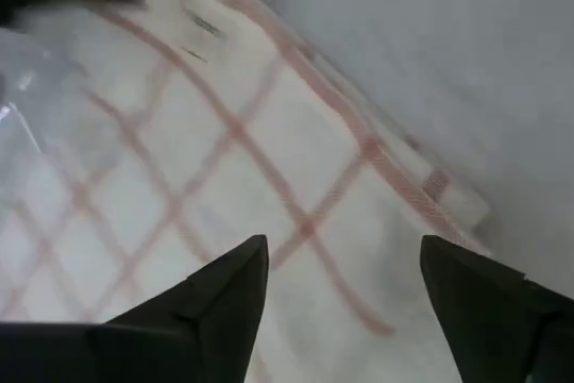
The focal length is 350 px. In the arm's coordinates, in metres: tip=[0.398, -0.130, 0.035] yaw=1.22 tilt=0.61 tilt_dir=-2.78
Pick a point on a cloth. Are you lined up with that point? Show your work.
Cloth: pixel (326, 202)
Where the gripper would land if lowered vertically: (378, 250)
Error right in the image: about -0.021 m
Error up in the image: about 0.020 m
Image right, in the arm's axes = (cos(yaw), sin(yaw)) = (cos(1.22), sin(1.22)) = (0.344, 0.939)
Image up, in the arm's axes = (-sin(yaw), cos(yaw)) = (-0.939, 0.344)
Move = error right * image right + error up * image up = -0.021 * (0.344, 0.939) + 0.020 * (-0.939, 0.344) = (-0.026, -0.013) m
New position = tip + move = (0.398, -0.130) + (-0.026, -0.013) = (0.372, -0.143) m
Distance to move = sqrt((-0.026)^2 + (-0.013)^2) = 0.029 m
Lined up (within 0.02 m)? 0.029 >= 0.02, so no
